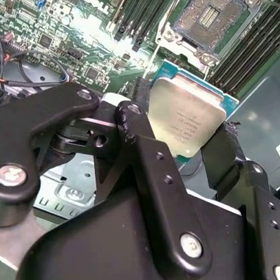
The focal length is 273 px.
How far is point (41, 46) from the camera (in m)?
0.29
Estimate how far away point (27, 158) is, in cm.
6.6
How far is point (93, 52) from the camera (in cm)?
29.6
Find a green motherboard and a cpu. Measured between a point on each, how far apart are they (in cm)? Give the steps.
Green motherboard: pixel (74, 42), depth ≈ 29.0 cm
Cpu: pixel (186, 122), depth ≈ 14.7 cm
Difference in the image plane ≈ 13.9 cm
Depth difference = 29.0 - 14.7 = 14.3 cm
Distance = √(difference in the image plane² + depth difference²) = √(13.9² + 14.3²) = 19.9 cm
